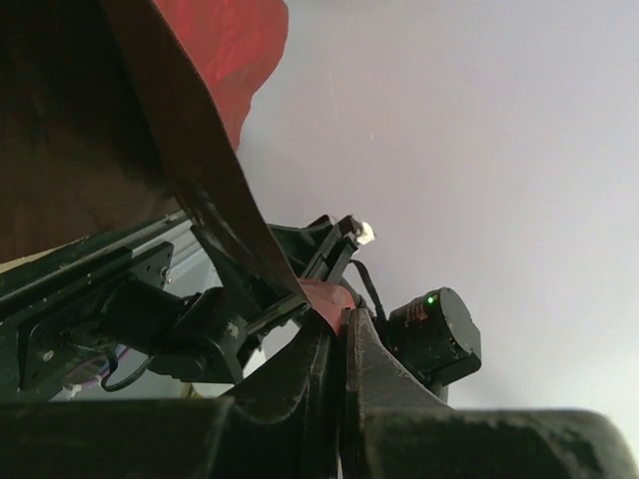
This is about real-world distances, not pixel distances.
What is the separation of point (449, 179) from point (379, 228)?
0.128 metres

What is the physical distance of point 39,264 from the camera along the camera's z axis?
1.151 ft

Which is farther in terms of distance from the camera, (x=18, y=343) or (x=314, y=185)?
(x=314, y=185)

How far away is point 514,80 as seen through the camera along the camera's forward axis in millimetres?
553

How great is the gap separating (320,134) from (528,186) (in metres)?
0.310

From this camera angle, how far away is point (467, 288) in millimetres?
650

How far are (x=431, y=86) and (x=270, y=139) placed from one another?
0.249 m

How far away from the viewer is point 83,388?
1.546ft

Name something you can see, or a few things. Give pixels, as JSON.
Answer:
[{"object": "sheet", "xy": [206, 190]}]

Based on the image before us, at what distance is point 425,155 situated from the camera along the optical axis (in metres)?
0.610

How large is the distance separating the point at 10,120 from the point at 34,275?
0.131 meters

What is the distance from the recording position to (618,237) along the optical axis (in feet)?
1.861

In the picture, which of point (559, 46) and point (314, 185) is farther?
point (314, 185)

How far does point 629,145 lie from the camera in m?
0.537

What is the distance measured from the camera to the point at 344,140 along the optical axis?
0.634 m

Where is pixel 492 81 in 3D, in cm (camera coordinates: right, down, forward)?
(23.5, -21.4, 56.0)

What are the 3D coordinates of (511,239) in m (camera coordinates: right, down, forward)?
(0.285, -0.001, 0.611)

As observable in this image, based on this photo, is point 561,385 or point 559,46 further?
point 561,385
